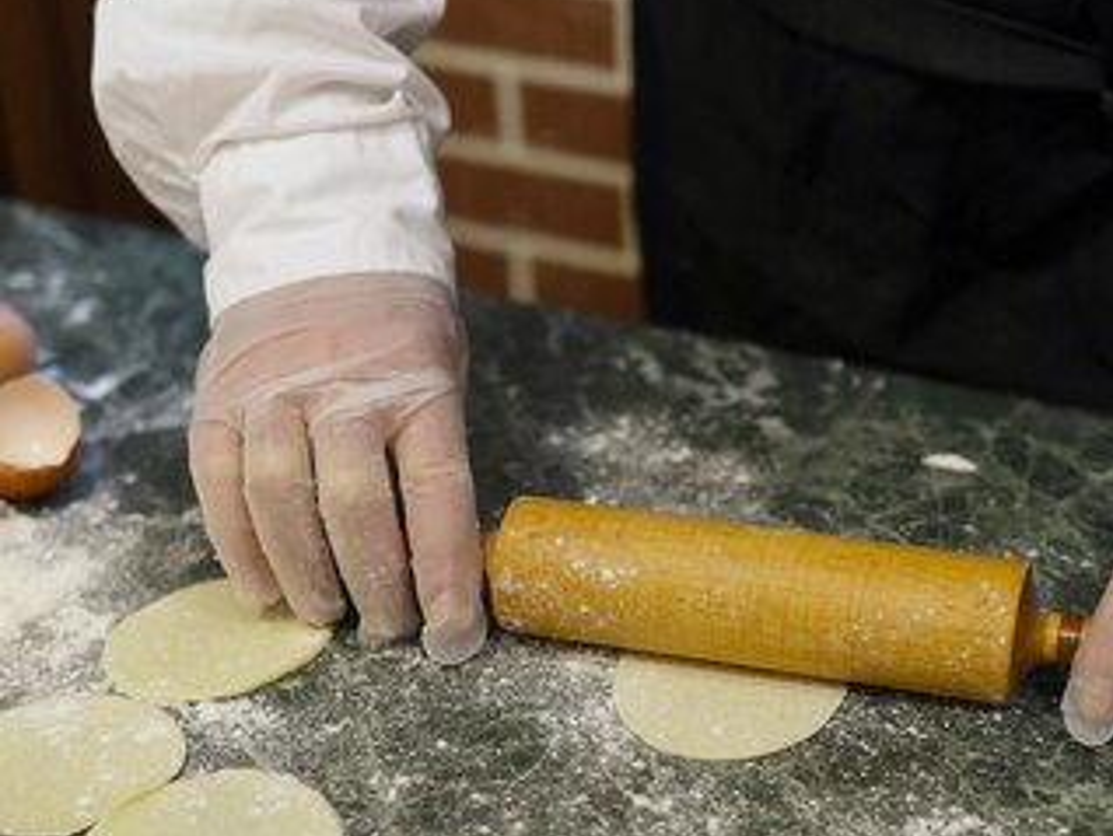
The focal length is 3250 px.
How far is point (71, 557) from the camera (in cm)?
131.8
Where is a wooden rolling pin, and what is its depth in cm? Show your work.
Position in the image: (771, 596)
Opposite edges: (484, 561), (1072, 638)
Size in pixels = √((1072 − 484)² + (638 − 561)²) = 593 px
Physical size ≈ 22.1 cm
Distance = focal length × physical size ÷ size in pixels = 3250 × 22.1 ÷ 593 = 121.1 cm
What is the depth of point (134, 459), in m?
1.379
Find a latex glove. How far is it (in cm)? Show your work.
Position in the image: (344, 456)
Opposite edges: (292, 285), (397, 638)
Size in pixels = √((397 − 292)² + (638 − 285)²) = 368 px
Physical size ≈ 14.3 cm
Distance = focal length × physical size ÷ size in pixels = 3250 × 14.3 ÷ 368 = 126.3 cm
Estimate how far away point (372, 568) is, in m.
1.247
